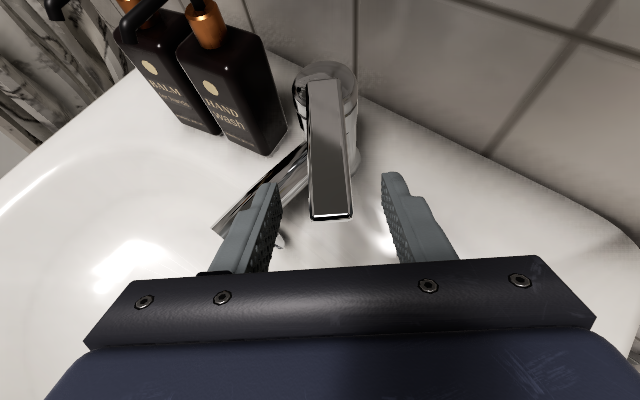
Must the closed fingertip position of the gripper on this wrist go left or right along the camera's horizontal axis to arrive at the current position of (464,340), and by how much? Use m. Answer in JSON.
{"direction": "right", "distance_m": 0.022}

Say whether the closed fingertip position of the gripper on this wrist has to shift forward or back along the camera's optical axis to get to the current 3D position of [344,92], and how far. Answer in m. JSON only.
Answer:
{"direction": "forward", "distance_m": 0.029}

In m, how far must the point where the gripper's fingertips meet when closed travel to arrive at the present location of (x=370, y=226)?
0.110

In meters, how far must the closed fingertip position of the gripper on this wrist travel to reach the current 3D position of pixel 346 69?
0.095

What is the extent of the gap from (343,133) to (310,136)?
0.020 metres

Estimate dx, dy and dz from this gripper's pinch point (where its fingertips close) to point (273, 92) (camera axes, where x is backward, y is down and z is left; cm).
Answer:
(-9.3, -9.2, 4.7)

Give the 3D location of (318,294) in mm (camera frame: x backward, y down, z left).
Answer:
(-70, 23, 0)

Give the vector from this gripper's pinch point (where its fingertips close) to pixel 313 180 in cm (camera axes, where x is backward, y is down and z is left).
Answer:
(0.5, -0.7, 0.9)

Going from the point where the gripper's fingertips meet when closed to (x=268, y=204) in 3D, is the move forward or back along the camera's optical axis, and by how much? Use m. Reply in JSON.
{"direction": "back", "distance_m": 0.024}

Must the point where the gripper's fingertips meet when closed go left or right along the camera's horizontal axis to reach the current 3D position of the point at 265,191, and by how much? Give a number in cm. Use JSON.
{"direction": "left", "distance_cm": 3.4}

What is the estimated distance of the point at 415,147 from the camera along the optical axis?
289 mm

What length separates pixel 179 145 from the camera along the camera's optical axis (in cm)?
32.3

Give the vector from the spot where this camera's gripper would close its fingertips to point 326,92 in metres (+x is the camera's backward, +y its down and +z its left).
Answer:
(-0.020, -0.064, 0.002)

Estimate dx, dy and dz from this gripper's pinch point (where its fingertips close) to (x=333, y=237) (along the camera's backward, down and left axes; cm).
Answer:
(-9.8, 3.8, -0.6)

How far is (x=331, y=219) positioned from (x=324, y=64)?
0.118 m

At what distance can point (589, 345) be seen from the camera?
52mm

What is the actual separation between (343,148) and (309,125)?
0.089 ft

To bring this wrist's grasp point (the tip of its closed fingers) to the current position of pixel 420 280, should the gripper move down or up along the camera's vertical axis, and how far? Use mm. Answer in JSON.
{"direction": "down", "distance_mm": 24}

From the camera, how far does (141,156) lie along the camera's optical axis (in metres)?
0.343

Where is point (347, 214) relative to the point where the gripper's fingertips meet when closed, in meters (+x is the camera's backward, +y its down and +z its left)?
(0.014, 0.012, -0.008)
